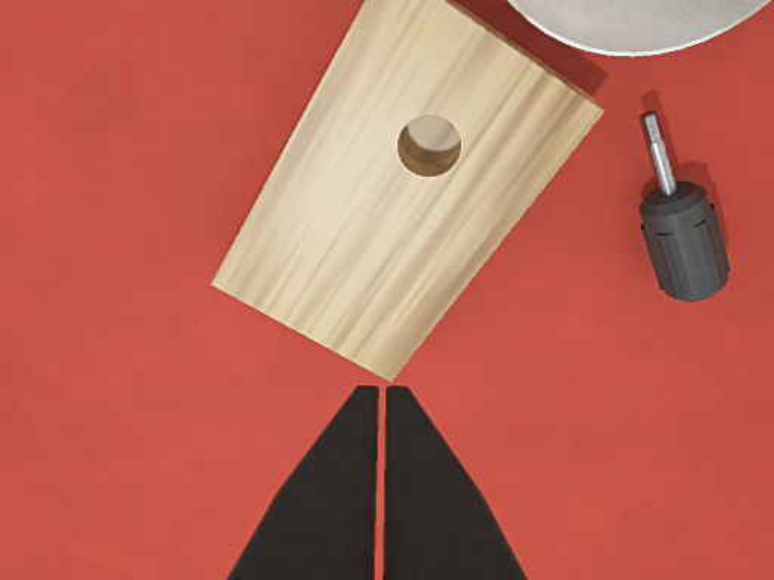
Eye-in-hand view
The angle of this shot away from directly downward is 29°.
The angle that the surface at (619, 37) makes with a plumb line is 28°.
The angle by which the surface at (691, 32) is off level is 66°.
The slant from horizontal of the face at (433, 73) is 0°.
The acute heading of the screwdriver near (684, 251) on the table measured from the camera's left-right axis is 65°.
